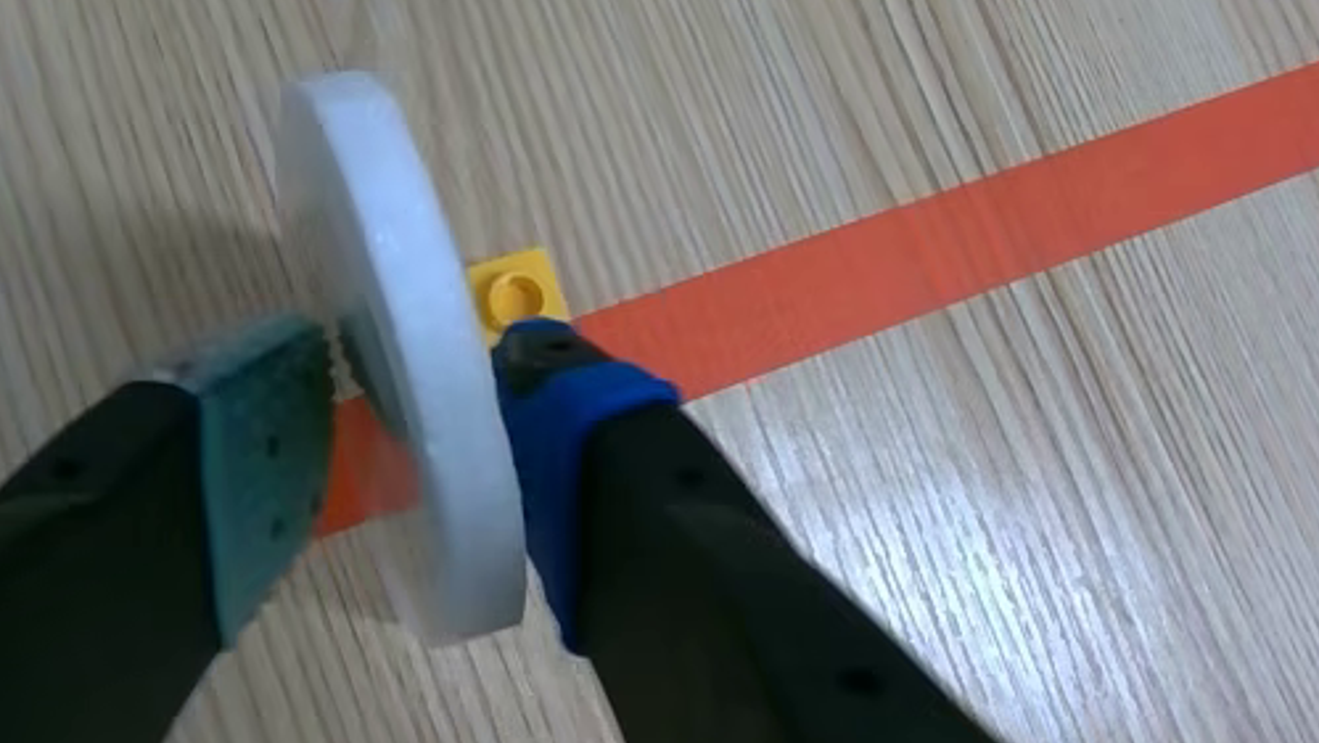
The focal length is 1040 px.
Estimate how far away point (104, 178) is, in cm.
17.9
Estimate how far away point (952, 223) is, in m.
0.20
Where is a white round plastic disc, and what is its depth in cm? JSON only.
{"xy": [360, 202], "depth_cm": 9.3}
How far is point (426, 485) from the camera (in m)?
0.09
